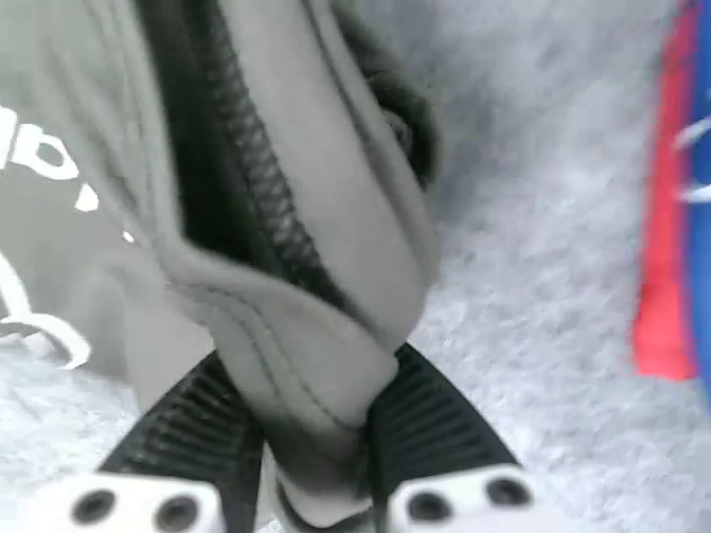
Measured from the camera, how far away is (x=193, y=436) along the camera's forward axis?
9.0 centimetres

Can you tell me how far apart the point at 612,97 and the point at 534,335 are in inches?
3.16

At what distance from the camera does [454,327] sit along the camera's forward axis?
0.581 ft

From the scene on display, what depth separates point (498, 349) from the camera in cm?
18.1

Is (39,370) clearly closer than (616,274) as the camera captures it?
No

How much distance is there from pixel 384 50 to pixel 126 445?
0.356 feet

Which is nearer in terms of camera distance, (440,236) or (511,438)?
(440,236)

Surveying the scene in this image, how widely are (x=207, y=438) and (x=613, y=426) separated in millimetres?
166

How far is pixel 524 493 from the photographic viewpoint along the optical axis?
79 millimetres

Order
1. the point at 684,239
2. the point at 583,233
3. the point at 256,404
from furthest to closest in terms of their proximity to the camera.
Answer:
the point at 583,233 > the point at 684,239 > the point at 256,404

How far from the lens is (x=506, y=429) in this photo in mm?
200

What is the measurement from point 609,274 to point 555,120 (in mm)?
55

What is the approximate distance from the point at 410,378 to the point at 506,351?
0.084 meters

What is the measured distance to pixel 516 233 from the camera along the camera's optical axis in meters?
0.158

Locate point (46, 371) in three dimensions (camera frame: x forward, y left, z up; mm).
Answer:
(196, 120, -41)

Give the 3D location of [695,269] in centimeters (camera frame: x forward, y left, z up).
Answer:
(12.2, -8.1, -0.1)

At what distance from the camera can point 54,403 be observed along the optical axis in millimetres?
205

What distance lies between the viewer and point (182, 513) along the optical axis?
0.075 m

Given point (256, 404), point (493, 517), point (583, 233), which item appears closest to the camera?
point (493, 517)

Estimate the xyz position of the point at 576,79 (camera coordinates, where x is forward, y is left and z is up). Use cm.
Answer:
(13.5, -5.9, 5.0)

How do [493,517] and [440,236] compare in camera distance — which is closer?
[493,517]

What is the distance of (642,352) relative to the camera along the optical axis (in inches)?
6.02

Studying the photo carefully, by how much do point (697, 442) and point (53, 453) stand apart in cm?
26.4
